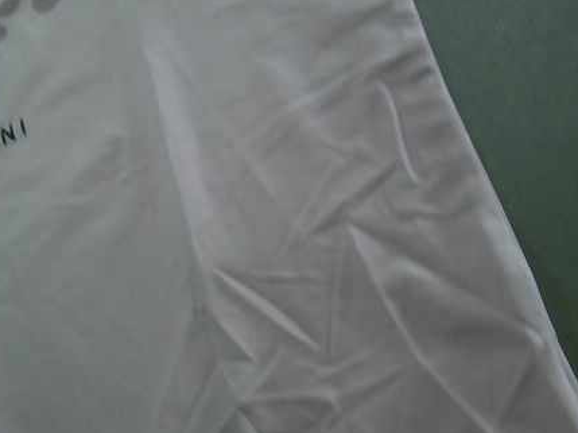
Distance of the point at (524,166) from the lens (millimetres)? 210 mm from the camera.
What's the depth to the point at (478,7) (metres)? Its depth is about 0.235 m.
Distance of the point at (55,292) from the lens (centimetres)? I'd estimate 27.0 cm.
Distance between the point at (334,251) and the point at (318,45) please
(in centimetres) Estimated: 8.7 cm.
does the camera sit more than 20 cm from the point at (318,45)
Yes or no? yes
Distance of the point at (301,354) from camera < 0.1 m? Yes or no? no
